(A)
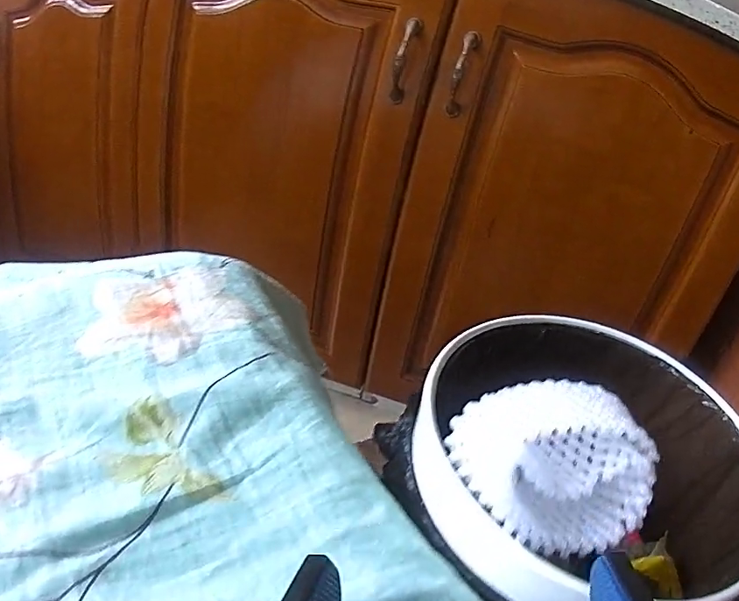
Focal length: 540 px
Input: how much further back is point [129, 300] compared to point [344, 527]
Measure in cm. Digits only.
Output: 10.4
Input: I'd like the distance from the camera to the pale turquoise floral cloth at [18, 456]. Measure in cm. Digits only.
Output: 19.5
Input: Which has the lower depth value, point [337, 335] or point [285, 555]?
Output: point [285, 555]
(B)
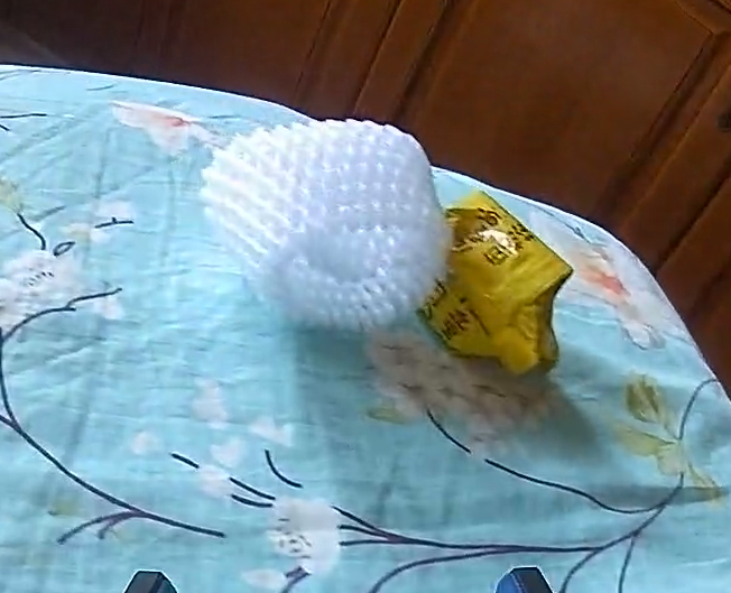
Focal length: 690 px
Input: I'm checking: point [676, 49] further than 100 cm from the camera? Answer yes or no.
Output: no
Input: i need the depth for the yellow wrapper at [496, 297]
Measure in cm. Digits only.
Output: 25.7
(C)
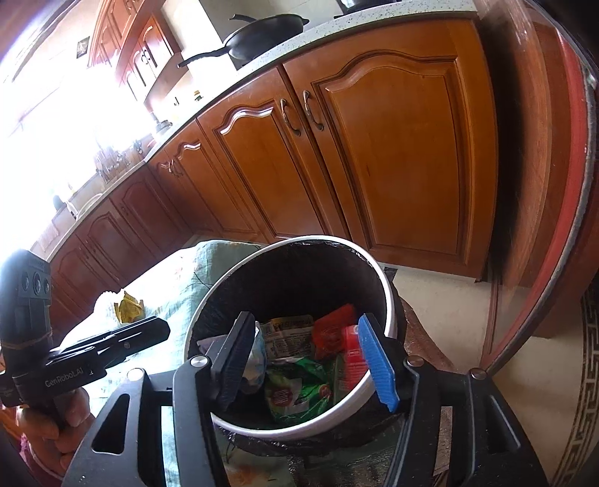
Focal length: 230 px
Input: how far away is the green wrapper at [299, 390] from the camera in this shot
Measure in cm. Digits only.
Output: 21.3
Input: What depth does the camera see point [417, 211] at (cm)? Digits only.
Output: 54.5
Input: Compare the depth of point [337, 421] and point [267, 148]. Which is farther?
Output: point [267, 148]
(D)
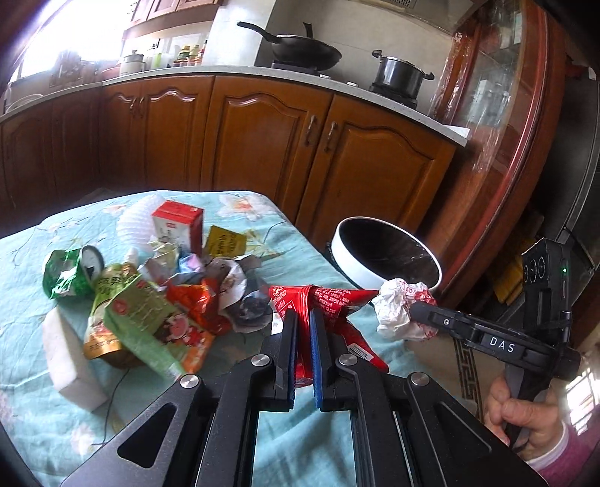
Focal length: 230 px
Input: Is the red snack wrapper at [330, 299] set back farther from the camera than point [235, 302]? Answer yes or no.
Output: no
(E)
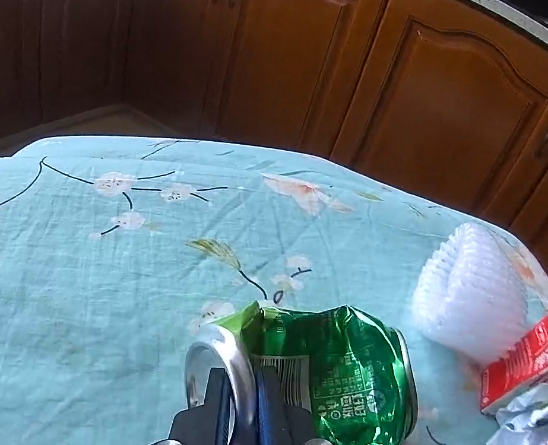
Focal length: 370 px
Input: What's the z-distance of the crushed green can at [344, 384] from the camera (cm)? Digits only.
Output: 12.5
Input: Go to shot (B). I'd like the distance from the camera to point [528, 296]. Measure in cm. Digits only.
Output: 25.4
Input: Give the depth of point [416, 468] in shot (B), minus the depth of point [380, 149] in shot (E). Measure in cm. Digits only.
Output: -59.7
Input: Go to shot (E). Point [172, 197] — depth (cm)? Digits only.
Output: 22.8
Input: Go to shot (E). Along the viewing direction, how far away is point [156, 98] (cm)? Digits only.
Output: 120.3
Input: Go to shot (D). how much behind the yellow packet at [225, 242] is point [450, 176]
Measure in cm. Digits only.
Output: 45.5
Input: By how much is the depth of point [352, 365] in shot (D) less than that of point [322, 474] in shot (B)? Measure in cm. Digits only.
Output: 13.6
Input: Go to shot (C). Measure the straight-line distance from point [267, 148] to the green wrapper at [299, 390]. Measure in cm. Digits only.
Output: 65.5
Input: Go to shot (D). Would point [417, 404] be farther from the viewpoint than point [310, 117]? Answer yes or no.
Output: no
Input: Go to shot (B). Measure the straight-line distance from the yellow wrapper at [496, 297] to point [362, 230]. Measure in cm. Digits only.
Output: 6.1
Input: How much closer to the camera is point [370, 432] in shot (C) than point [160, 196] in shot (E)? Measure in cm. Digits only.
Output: 10.1
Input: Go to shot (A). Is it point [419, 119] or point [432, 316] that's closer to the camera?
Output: point [419, 119]
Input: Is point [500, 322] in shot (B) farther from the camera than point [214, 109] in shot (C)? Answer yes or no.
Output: no
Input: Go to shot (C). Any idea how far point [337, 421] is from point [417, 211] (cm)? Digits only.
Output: 55.6
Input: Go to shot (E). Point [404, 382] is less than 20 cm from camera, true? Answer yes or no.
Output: yes
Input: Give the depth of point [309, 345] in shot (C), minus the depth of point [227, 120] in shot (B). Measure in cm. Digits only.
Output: -9.2
